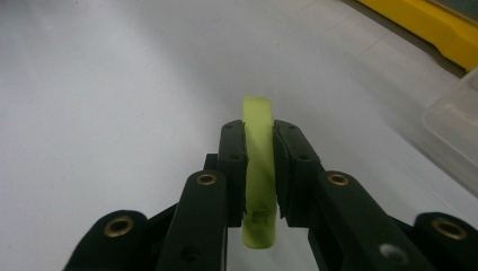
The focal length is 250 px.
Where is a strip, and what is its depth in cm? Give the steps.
Position in the image: (257, 113)
Endpoints: (259, 97), (259, 248)
Size in pixels = 248 - 97 = 151 px
Physical size ≈ 5.9 cm
Depth = focal length * physical size / size in pixels = 250 * 5.9 / 151 = 9.8 cm
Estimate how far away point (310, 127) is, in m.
0.144
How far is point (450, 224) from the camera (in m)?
0.059
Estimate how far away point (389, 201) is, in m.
0.123
